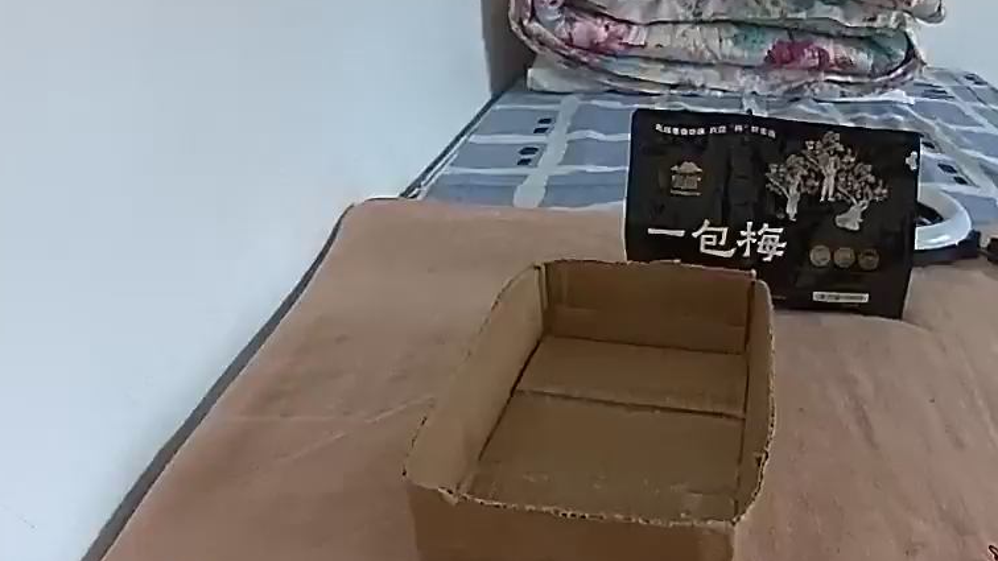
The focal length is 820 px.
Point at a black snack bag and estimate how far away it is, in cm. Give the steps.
Pixel: (792, 202)
Opposite edges: (625, 197), (915, 225)
Apparent span = √((915 - 625)² + (225 - 197)²) = 291 px
Actual span ≈ 23.5 cm
Distance from the camera = focal length × actual span / apparent span = 820 × 23.5 / 291 = 66.2 cm
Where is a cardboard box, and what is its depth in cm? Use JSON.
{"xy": [594, 446], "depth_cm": 49.2}
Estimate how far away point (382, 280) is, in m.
0.705
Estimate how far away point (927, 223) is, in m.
0.771
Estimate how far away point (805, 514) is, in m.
0.435
